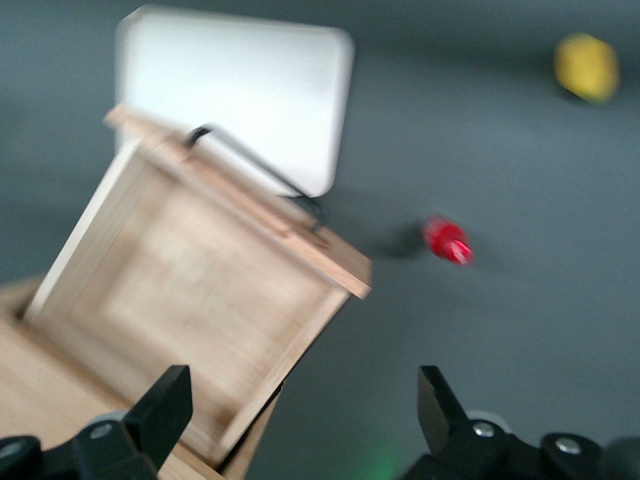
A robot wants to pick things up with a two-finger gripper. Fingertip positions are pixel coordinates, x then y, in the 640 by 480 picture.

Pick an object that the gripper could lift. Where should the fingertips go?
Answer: [[451, 218], [460, 273]]

